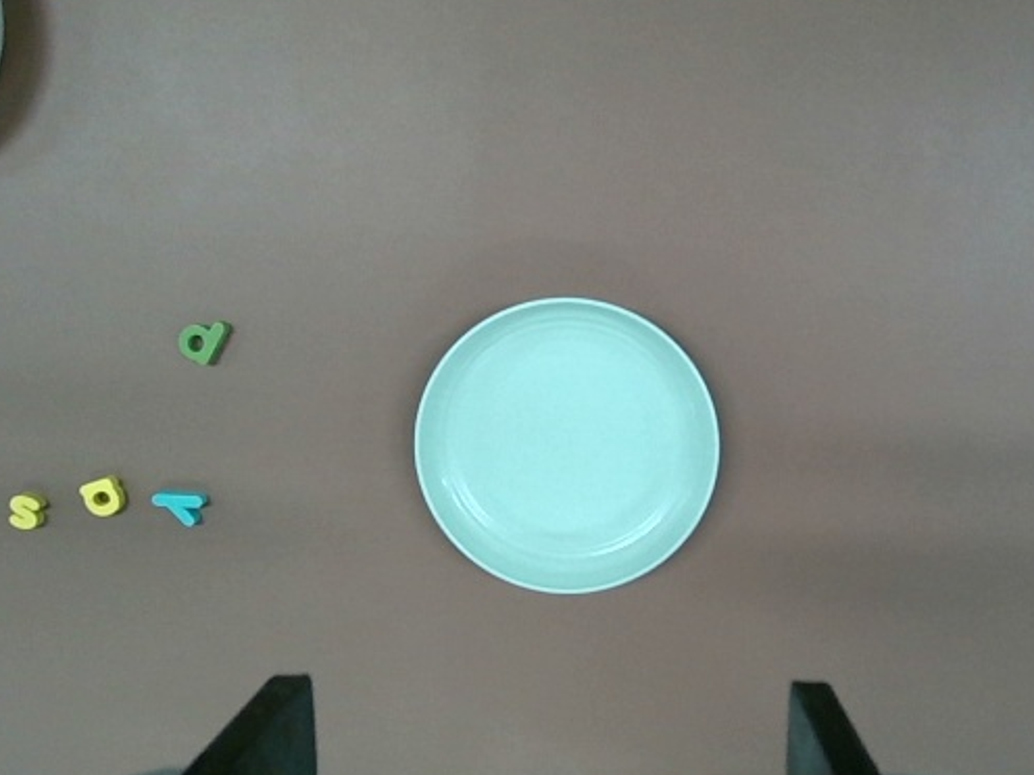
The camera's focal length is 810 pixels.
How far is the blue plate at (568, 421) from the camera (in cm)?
52.7
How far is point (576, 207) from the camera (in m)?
0.521
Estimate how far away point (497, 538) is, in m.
0.553
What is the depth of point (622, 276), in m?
0.529
